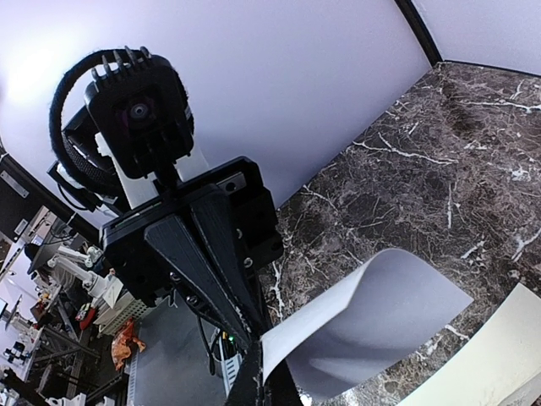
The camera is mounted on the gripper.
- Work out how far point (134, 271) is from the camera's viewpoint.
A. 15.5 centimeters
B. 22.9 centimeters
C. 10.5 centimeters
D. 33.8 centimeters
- A.
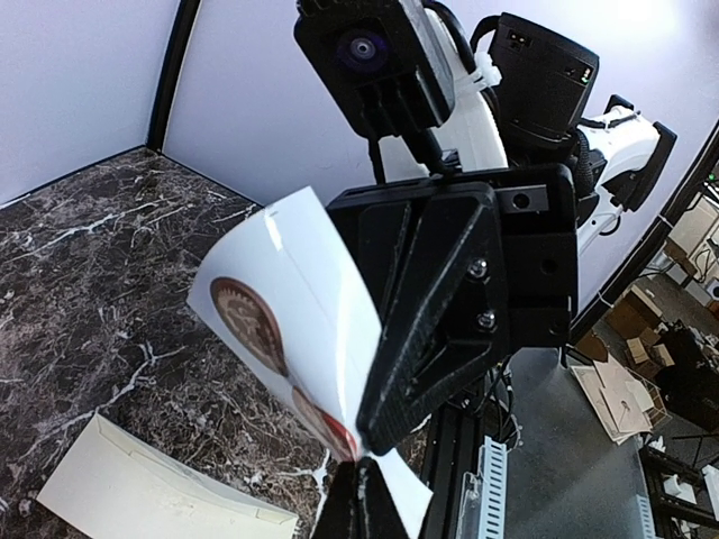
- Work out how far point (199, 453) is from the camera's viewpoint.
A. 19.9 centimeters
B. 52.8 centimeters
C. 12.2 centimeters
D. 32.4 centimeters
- D.
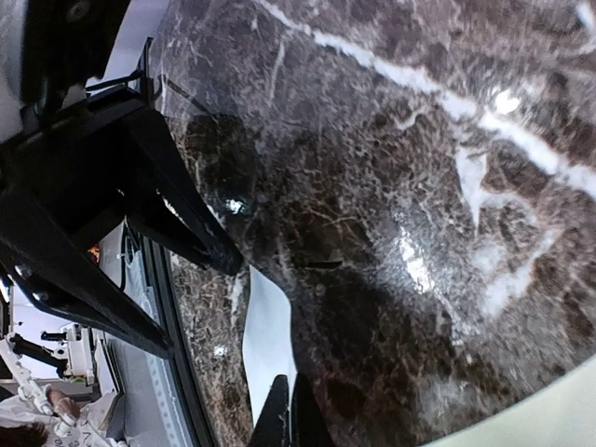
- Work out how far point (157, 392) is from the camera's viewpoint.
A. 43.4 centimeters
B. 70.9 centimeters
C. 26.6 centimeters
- C.
